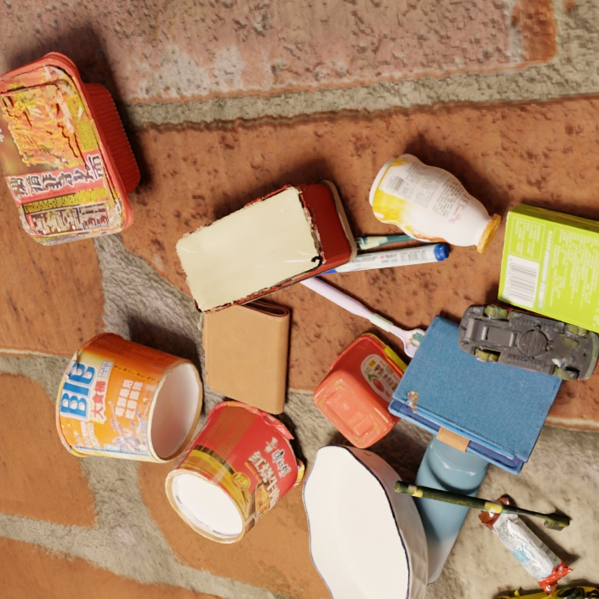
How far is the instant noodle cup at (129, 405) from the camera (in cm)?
90.5
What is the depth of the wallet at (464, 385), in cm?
70.7
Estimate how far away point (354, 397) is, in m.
0.733
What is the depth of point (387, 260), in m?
0.730
